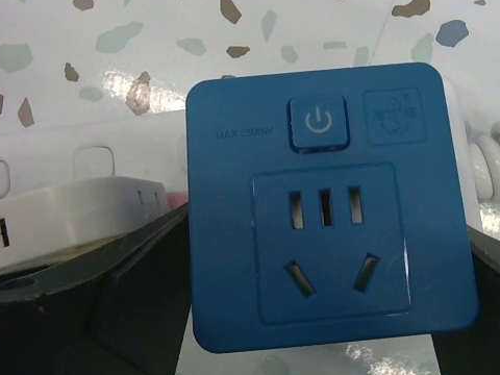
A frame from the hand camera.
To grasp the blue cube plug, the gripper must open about 6 centimeters.
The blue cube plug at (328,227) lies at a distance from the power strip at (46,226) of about 7 centimeters.
